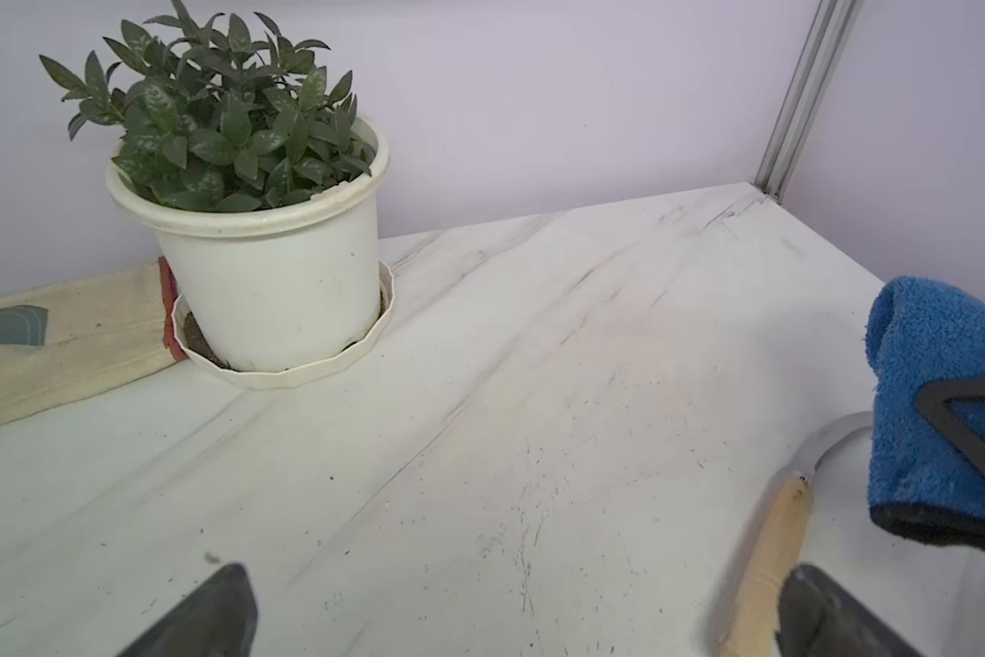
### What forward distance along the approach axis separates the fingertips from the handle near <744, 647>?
Roughly 97mm.

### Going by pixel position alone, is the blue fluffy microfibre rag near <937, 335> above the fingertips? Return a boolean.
True.

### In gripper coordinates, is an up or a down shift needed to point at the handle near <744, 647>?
For pointing at the handle near <744, 647>, the required vertical shift in the end effector's frame is down.

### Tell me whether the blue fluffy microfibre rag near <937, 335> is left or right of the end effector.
Hmm, right.

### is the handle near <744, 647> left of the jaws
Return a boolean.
False

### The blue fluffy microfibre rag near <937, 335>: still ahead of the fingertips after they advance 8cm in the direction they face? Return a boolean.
True

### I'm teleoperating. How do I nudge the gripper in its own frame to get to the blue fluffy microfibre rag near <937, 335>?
It's 226mm to the right, 60mm down and 187mm forward.

